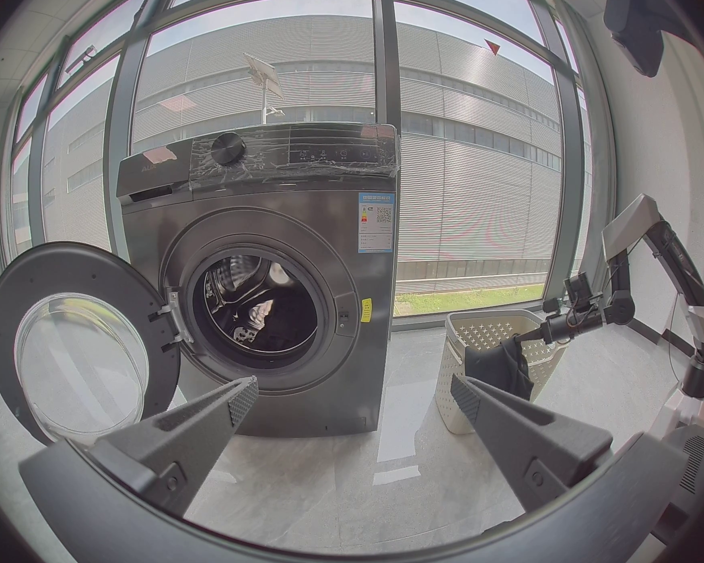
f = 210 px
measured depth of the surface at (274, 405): 0.497 m
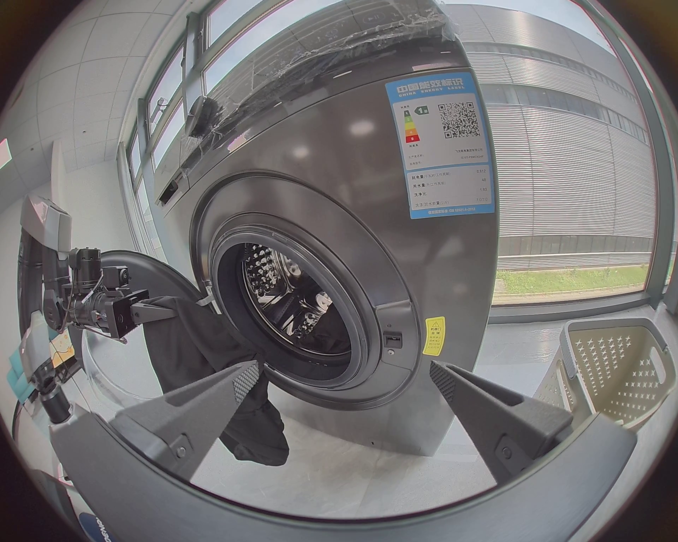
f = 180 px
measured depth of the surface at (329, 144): 0.132 m
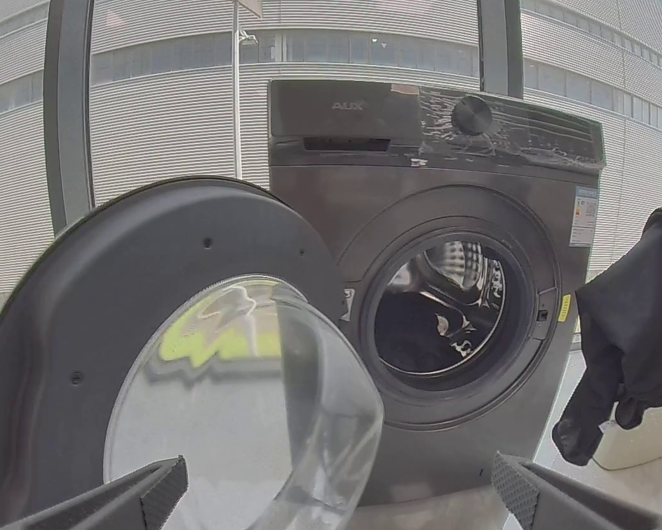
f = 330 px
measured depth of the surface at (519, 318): 0.551 m
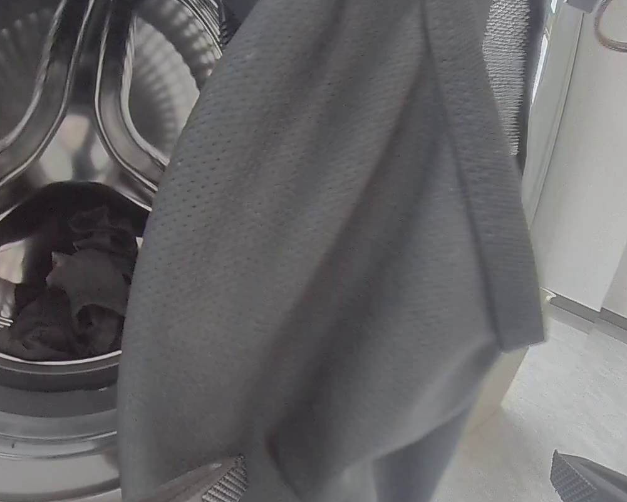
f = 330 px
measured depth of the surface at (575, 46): 1.497 m
